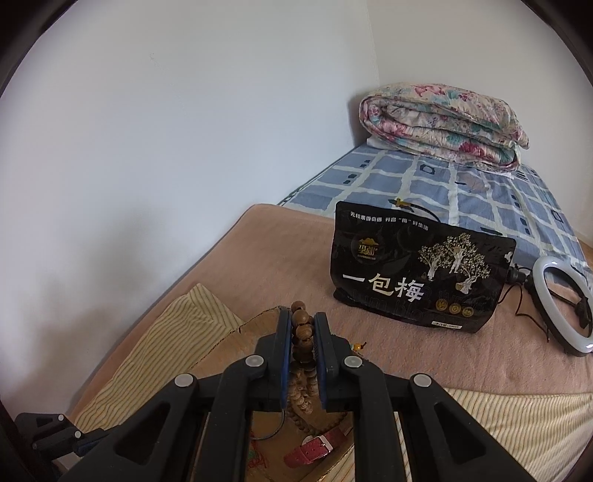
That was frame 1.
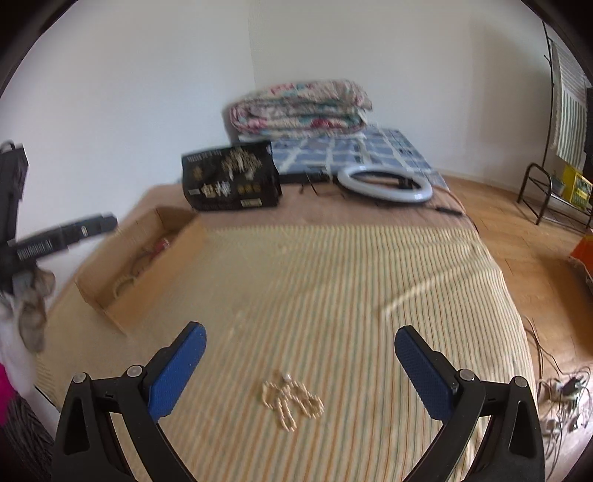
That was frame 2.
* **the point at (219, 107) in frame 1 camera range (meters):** 0.380
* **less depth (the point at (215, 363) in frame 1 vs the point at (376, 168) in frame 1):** point at (215, 363) in frame 1
